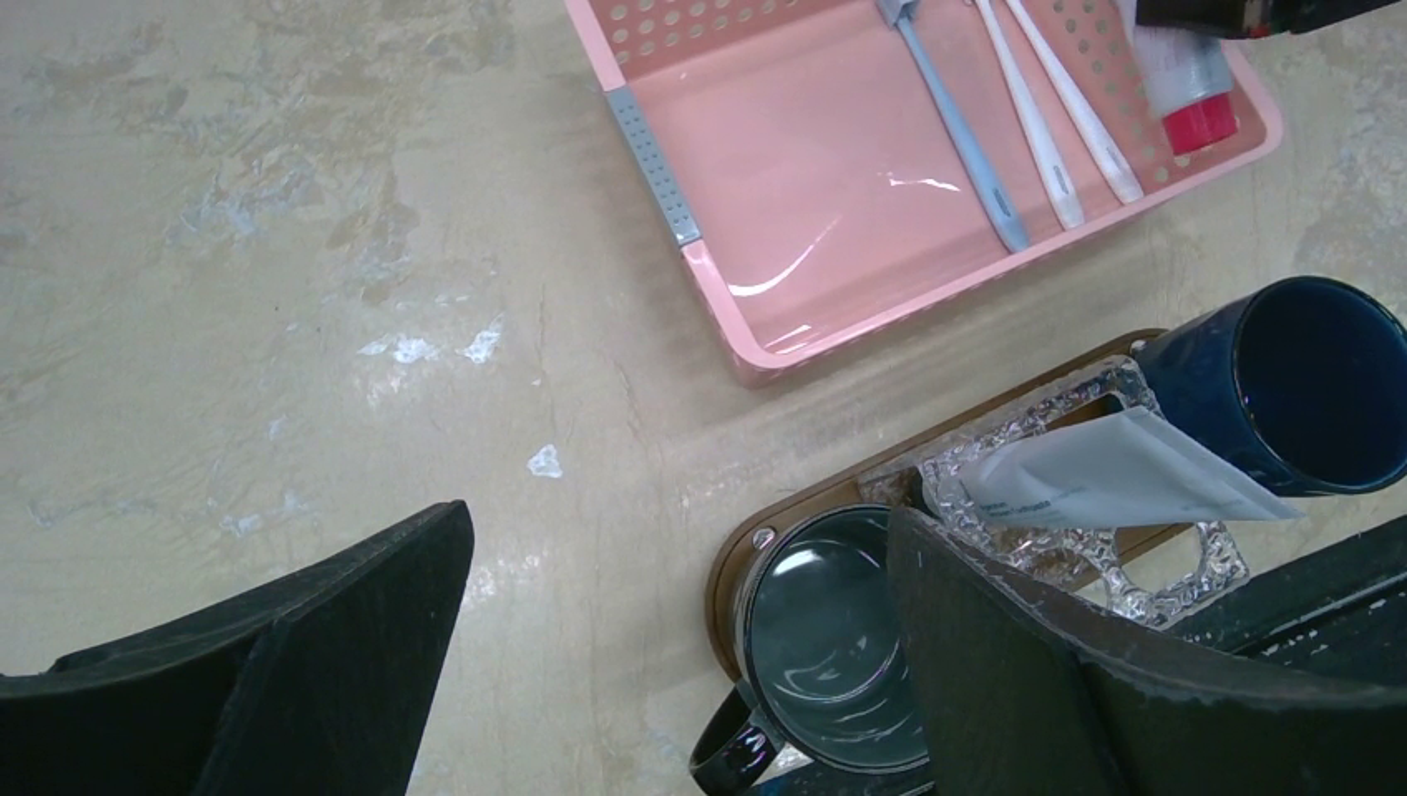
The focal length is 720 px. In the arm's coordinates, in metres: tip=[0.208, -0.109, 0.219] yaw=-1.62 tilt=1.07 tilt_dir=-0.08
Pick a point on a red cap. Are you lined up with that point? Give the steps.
Red cap: at (1198, 125)
Where the gripper would land if it went straight down: (667, 549)
Gap right in the picture ≈ 0.237 m
Gap up in the picture ≈ 0.189 m
Picture right, in the arm's axes = (cos(yaw), sin(yaw)) = (cos(-1.62), sin(-1.62)) = (-0.049, -0.999)
Picture up, in the arm's axes = (-sin(yaw), cos(yaw)) = (0.999, -0.049)
Move = gap right * picture right + gap up * picture up = 0.237 * (-0.049, -0.999) + 0.189 * (0.999, -0.049) = (0.177, -0.246) m
Target = tip + move = (0.208, -0.109) + (0.177, -0.246) = (0.385, -0.355) m
Length of the move = sqrt(0.177^2 + (-0.246)^2) = 0.303 m
Lined up (within 0.02 m)? 0.303 >= 0.02, so no
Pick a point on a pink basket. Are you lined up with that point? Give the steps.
Pink basket: at (769, 100)
Where the gripper would land if it went straight down: (667, 549)
Gap right in the picture ≈ 0.053 m
Gap up in the picture ≈ 0.254 m
Picture right, in the arm's axes = (cos(yaw), sin(yaw)) = (cos(-1.62), sin(-1.62)) = (-0.049, -0.999)
Picture up, in the arm's axes = (-sin(yaw), cos(yaw)) = (0.999, -0.049)
Move = gap right * picture right + gap up * picture up = 0.053 * (-0.049, -0.999) + 0.254 * (0.999, -0.049) = (0.251, -0.065) m
Target = tip + move = (0.208, -0.109) + (0.251, -0.065) = (0.459, -0.174) m
Length of the move = sqrt(0.251^2 + (-0.065)^2) = 0.259 m
Lined up (within 0.02 m)? 0.259 >= 0.02, so no
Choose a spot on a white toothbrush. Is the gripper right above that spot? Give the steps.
White toothbrush: at (1110, 161)
Where the gripper would land if it went straight down: (667, 549)
Gap right in the picture ≈ 0.254 m
Gap up in the picture ≈ 0.225 m
Picture right, in the arm's axes = (cos(yaw), sin(yaw)) = (cos(-1.62), sin(-1.62)) = (-0.049, -0.999)
Picture up, in the arm's axes = (-sin(yaw), cos(yaw)) = (0.999, -0.049)
Move = gap right * picture right + gap up * picture up = 0.254 * (-0.049, -0.999) + 0.225 * (0.999, -0.049) = (0.212, -0.265) m
Target = tip + move = (0.208, -0.109) + (0.212, -0.265) = (0.420, -0.374) m
Length of the move = sqrt(0.212^2 + (-0.265)^2) = 0.339 m
Lined up (within 0.02 m)? 0.339 >= 0.02, so no
